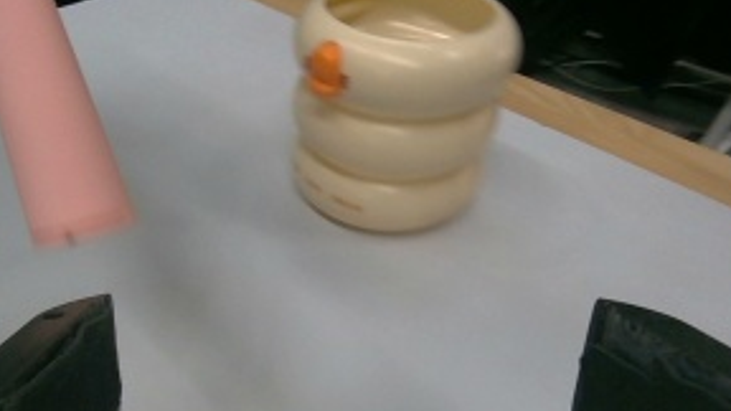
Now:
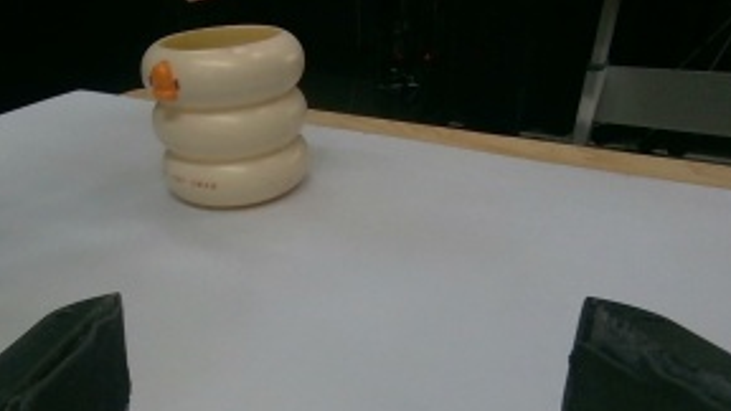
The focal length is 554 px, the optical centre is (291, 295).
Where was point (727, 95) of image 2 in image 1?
out of view
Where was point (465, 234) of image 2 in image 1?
hidden
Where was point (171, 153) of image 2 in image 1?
[312, 150]
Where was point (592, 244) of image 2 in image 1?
out of view
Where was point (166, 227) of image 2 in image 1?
[287, 244]
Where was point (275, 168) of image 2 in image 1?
[437, 195]
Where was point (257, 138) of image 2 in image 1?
[428, 160]
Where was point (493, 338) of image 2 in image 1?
out of view
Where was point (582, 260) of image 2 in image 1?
out of view
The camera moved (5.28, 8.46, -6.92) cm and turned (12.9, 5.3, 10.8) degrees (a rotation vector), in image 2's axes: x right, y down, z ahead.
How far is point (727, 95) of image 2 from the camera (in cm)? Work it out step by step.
Same point in image 1: out of view, so can't triangulate
Estimated depth ≈ 135.0 cm
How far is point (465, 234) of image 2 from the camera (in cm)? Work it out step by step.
Same point in image 1: hidden, so can't triangulate
Estimated depth ≈ 31.8 cm
